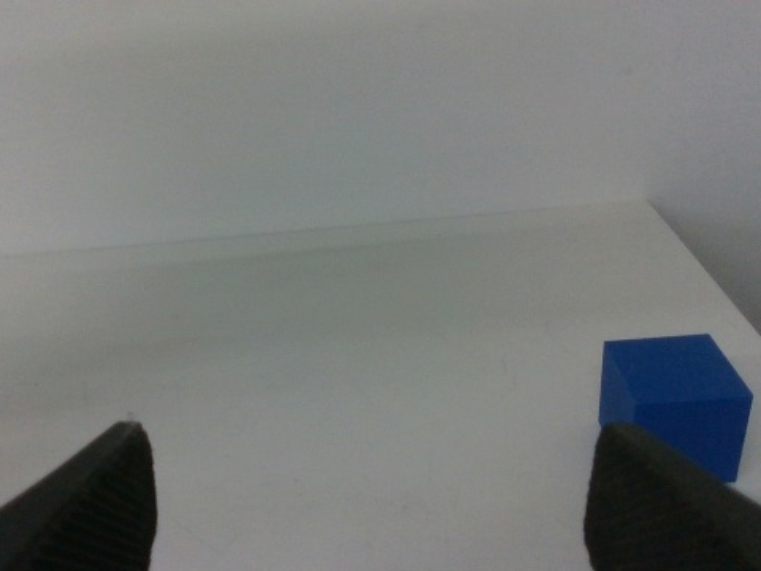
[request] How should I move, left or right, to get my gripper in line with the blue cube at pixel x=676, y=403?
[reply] Right
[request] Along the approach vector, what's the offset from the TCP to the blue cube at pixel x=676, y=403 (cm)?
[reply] 17.0 centimeters
